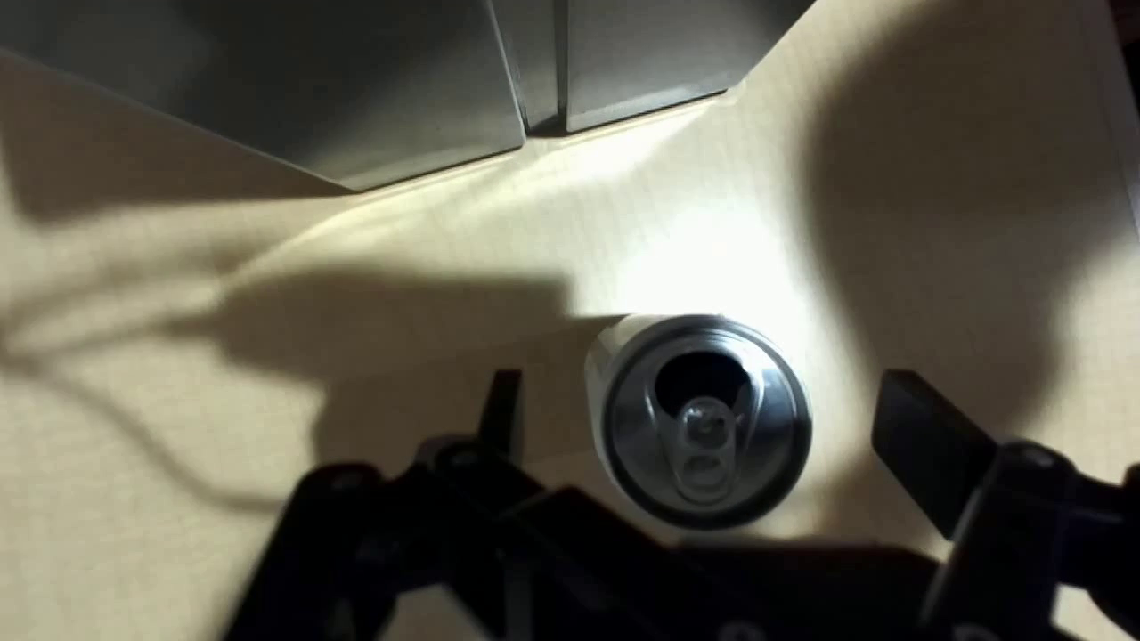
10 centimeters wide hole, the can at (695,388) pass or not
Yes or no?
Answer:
yes
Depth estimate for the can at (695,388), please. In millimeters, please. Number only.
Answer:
168
